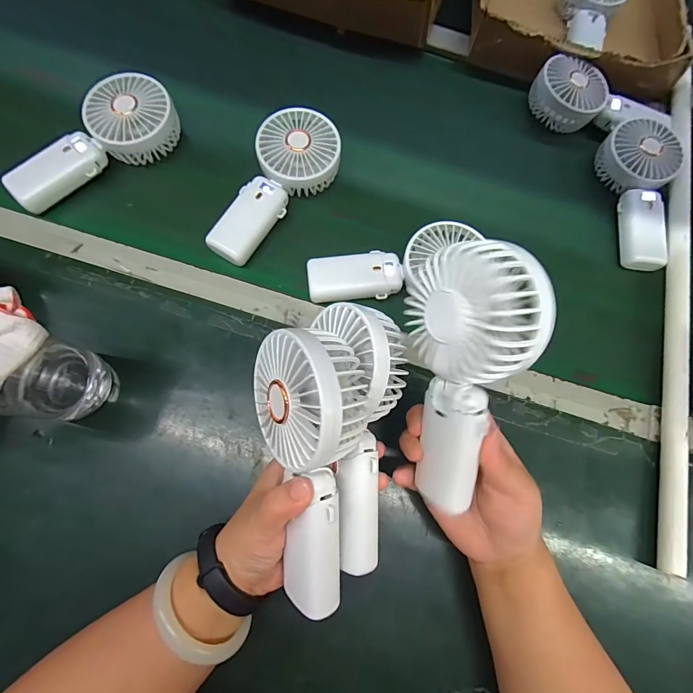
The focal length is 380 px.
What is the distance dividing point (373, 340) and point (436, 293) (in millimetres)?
49

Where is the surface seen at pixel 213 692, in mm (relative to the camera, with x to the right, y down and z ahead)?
(-100, 259, 283)

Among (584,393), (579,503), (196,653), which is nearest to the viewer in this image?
(196,653)

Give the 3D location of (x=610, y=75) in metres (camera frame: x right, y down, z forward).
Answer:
(0.330, -0.338, 0.471)

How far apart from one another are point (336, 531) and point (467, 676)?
0.194m

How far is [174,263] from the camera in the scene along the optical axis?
38.2 cm

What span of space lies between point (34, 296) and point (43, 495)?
188 mm

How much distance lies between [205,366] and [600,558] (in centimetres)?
40.1

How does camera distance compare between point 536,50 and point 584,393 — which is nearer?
point 584,393

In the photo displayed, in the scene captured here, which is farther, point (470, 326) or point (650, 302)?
point (650, 302)

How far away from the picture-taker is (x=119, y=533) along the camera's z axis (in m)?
0.314

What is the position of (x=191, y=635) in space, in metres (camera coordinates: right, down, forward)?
(-0.103, 0.192, 0.251)

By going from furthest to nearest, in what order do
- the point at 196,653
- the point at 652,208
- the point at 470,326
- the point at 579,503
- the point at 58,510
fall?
the point at 652,208 → the point at 579,503 → the point at 58,510 → the point at 196,653 → the point at 470,326

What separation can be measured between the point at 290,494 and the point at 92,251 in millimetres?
327

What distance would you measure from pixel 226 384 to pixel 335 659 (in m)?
0.245

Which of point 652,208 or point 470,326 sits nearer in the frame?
point 470,326

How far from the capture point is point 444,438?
0.257 m

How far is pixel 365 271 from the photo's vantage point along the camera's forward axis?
37.5 cm

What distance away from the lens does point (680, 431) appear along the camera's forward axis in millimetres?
358

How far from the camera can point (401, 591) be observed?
0.323 meters

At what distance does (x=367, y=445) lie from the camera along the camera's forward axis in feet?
0.874

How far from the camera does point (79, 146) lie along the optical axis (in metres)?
0.386

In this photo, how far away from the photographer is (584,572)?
0.334m
